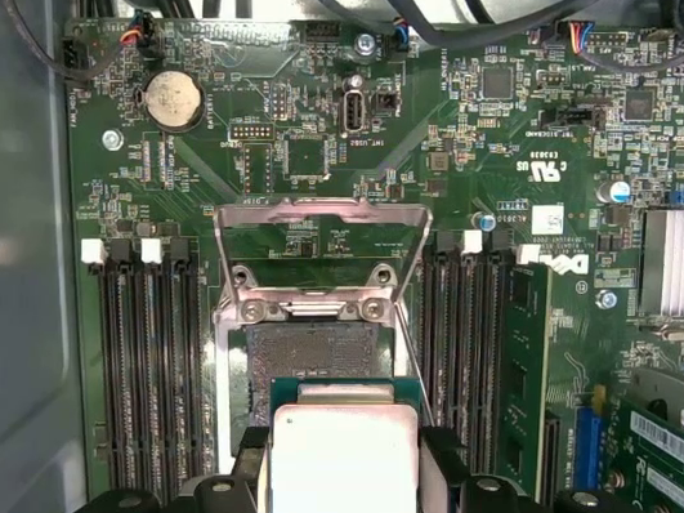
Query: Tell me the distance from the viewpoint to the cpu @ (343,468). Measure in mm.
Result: About 150 mm
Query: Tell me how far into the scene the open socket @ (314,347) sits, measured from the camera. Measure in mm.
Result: About 200 mm
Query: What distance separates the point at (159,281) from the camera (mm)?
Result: About 190 mm
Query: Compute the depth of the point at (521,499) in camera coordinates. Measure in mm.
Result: About 112 mm
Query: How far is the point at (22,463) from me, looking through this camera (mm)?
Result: About 156 mm
